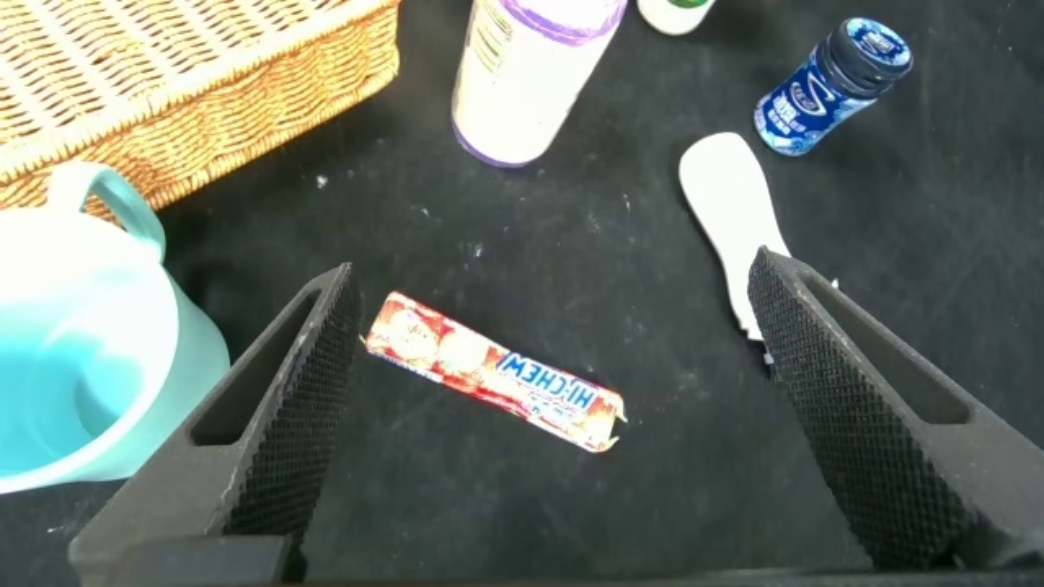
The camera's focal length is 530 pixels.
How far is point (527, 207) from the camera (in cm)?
30.3
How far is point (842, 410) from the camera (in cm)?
8.8
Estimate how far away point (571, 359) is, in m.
0.280
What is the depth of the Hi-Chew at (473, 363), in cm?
25.4
